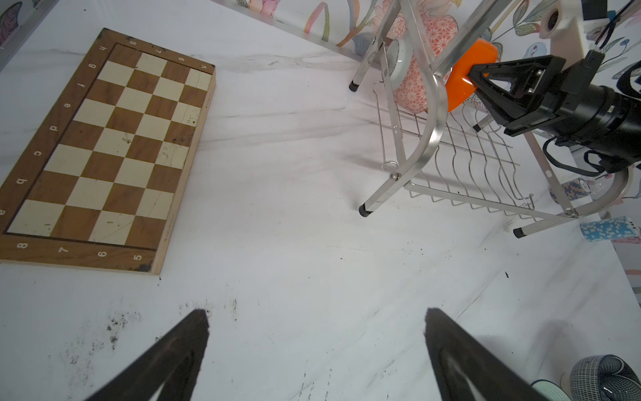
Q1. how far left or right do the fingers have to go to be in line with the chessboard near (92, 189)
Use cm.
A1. 20.0 cm to the left

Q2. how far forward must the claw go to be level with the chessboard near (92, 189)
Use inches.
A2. 4.6 in

